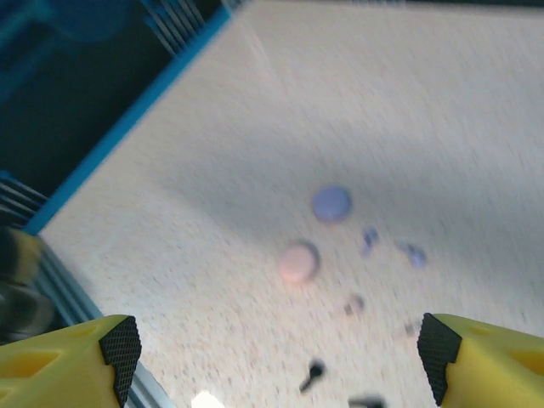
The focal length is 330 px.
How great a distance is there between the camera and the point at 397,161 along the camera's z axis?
0.43 meters

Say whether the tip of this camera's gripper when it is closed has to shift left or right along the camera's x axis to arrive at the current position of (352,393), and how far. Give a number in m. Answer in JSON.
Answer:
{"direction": "right", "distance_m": 0.077}

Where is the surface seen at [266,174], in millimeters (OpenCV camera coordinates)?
(-10, -49, 504)

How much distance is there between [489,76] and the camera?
0.45 metres

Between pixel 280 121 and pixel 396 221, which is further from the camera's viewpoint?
pixel 280 121

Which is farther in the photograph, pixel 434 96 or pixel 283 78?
pixel 283 78

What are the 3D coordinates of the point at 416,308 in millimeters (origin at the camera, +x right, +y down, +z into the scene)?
(149, 105, 345)

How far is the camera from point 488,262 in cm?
34.0

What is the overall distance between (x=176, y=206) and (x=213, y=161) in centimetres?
9.7

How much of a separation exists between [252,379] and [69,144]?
0.61 m

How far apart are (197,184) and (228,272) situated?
0.569 feet

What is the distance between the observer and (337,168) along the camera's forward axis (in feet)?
1.52

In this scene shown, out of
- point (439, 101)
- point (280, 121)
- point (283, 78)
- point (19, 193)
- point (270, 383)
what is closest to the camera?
point (270, 383)

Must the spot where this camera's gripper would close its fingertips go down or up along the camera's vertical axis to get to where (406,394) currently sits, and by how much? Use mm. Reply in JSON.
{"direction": "down", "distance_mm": 143}

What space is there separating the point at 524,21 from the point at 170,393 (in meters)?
0.69

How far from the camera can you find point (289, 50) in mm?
631

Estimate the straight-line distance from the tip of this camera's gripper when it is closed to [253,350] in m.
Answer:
0.32

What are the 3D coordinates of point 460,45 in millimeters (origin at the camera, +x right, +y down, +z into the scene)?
(278, -241, 489)

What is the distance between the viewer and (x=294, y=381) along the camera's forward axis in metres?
0.35

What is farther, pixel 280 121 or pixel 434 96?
pixel 280 121

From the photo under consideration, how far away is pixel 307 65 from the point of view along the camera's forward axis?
0.59m

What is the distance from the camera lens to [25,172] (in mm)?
656

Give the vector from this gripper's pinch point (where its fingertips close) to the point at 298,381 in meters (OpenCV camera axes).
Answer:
(0.026, 0.150, 0.258)

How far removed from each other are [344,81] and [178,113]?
32.9 cm

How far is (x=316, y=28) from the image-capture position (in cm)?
63.3

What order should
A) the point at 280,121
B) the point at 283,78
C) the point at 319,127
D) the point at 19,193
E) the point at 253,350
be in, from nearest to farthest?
1. the point at 253,350
2. the point at 319,127
3. the point at 280,121
4. the point at 283,78
5. the point at 19,193

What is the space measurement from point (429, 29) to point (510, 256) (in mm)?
385
